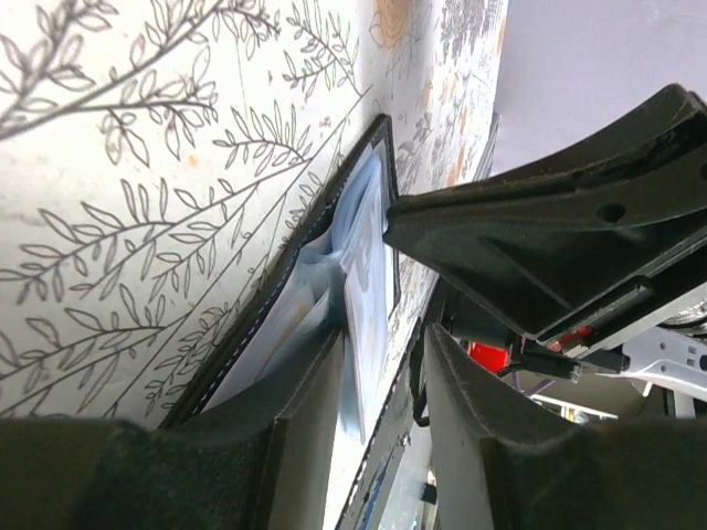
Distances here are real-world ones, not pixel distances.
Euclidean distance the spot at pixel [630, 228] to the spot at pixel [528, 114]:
20.0 inches
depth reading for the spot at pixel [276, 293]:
5.0 inches
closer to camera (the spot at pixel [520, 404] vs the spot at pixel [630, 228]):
the spot at pixel [520, 404]
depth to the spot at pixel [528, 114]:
24.2 inches
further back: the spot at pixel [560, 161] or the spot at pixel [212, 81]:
the spot at pixel [560, 161]
